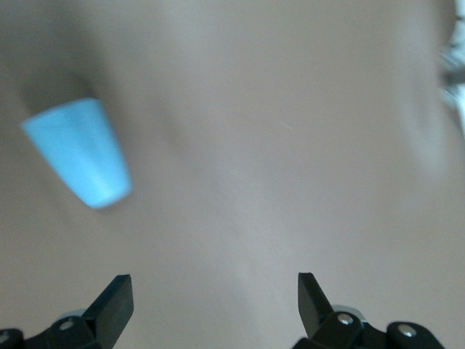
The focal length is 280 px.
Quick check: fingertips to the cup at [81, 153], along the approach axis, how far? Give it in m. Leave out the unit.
0.124
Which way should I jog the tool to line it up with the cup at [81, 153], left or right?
left
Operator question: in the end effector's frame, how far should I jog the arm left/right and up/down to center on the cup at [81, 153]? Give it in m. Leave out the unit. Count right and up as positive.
[-0.140, 0.068]
